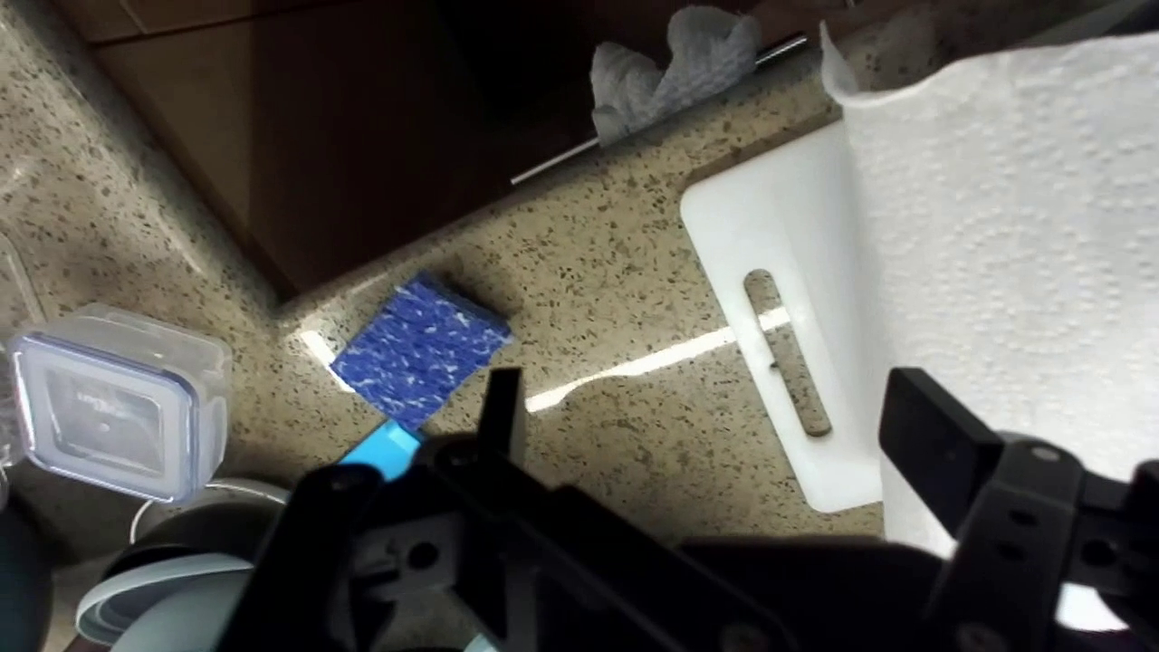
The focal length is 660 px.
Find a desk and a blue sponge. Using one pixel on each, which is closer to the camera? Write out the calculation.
Desk: at (625, 453), depth ≈ 44.8 cm
Blue sponge: at (420, 351), depth ≈ 39.6 cm
Compare the depths: 39.6 < 44.8
Answer: blue sponge
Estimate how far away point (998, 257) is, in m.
0.191
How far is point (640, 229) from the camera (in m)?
0.369
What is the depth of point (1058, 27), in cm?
29.6
